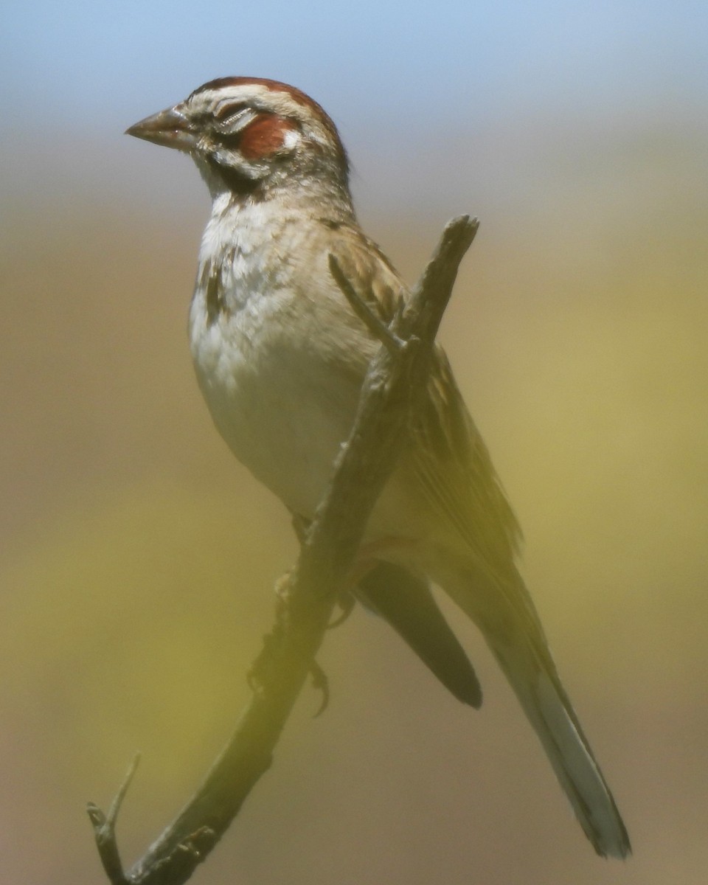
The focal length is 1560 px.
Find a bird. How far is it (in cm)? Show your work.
Position in the image: (313, 400)
Edge pixels: (190, 97), (615, 857)
Span in the image = √((615 - 190)² + (857 - 97)²) = 871 px
Physical span ≈ 15.3 cm
Distance = focal length · physical span / span in the image = 1560 · 15.3 / 871 = 27.4 cm
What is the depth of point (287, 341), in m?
0.26
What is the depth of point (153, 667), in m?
0.31
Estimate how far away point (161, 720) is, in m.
0.30
